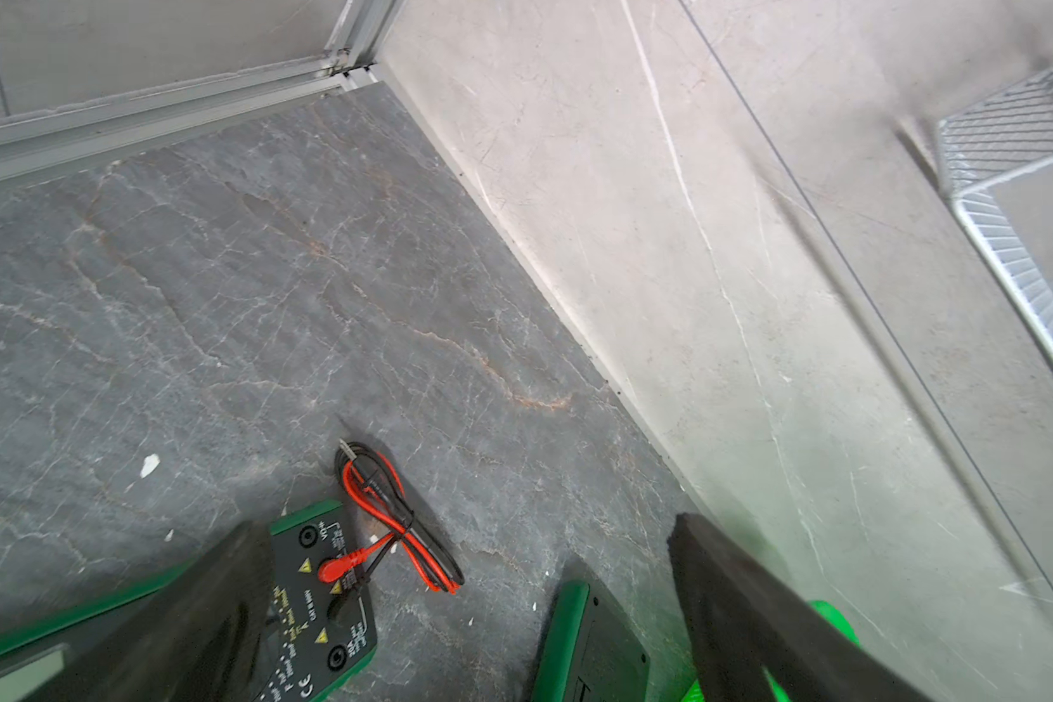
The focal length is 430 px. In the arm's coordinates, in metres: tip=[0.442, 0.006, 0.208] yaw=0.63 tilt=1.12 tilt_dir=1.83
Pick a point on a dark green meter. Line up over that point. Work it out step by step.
Dark green meter: at (319, 587)
Going straight down, the gripper lands at: (259, 560)
Offset right in the picture ≈ 0.026 m
Offset up in the picture ≈ -0.012 m
Picture right, in the arm's axes = (cos(yaw), sin(yaw)) = (cos(0.63), sin(0.63)) = (0.808, 0.589)
Picture up, in the arm's axes = (-sin(yaw), cos(yaw)) = (-0.589, 0.808)
Move = offset right × picture right + offset up × picture up = 0.026 × (0.808, 0.589) + (-0.012) × (-0.589, 0.808) = (0.028, 0.006) m
New position = tip + move = (0.442, 0.006) + (0.028, 0.006) = (0.470, 0.012) m
Length of the move = √(0.028² + 0.006²) = 0.029 m
Already lined up (within 0.02 m)? 0.029 ≥ 0.02, so no
